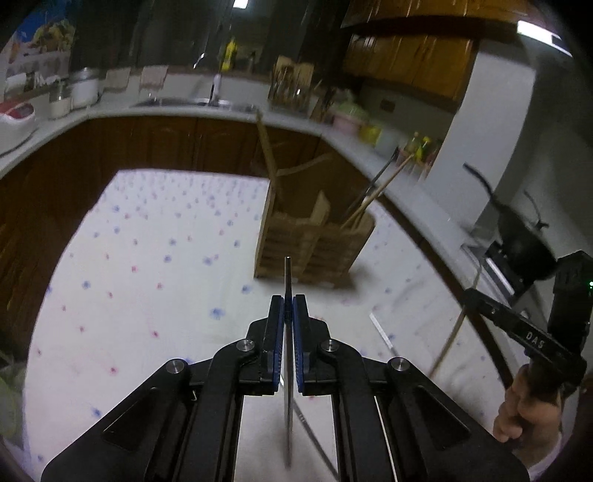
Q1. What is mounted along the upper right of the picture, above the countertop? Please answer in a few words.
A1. Brown wooden cabinets.

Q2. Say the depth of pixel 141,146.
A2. 100.7 cm.

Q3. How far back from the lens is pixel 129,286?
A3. 25.6 cm.

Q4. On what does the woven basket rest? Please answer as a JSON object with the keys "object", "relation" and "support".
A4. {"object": "woven basket", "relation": "on", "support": "table"}

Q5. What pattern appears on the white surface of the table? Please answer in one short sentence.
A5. The white surface is scattered with small blue and red spots.

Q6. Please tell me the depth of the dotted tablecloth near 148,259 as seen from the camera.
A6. 30.1 cm.

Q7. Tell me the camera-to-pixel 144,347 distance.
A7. 20.6 cm.

